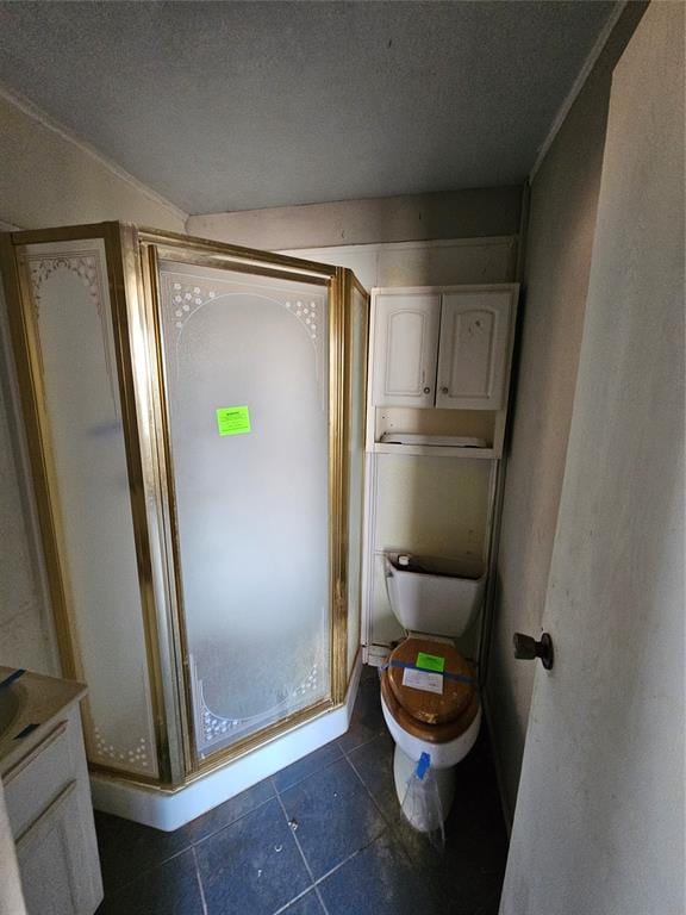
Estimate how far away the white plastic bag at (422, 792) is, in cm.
126.4
